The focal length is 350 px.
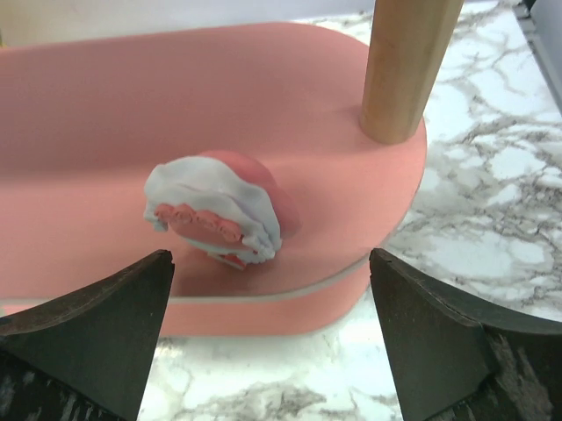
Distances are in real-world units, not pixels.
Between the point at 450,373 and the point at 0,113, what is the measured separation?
27.5 centimetres

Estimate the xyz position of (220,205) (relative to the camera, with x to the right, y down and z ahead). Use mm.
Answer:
(-20, -2, 109)

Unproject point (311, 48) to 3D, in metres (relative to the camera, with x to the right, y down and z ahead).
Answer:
(0.017, -0.101, 0.210)

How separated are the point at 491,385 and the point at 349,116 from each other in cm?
15.0

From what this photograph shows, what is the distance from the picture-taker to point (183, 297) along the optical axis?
15.4cm

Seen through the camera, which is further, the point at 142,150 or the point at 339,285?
the point at 339,285

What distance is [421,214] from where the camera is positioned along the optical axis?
1.192 ft

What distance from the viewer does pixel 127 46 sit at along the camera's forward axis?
0.228 metres

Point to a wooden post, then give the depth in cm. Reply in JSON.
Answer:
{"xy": [407, 67], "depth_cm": 13.5}

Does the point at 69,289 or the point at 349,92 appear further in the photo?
the point at 349,92

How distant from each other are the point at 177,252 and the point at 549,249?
35.6cm

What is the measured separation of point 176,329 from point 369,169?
0.241 metres

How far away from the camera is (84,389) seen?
0.274 ft

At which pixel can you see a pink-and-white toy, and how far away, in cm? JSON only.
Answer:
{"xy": [219, 214], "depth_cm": 11.0}

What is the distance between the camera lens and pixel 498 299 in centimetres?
32.0

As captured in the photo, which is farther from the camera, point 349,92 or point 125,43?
point 125,43

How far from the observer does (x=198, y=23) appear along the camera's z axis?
0.520 metres

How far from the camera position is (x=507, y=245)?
0.340 metres

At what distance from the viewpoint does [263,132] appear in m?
0.188
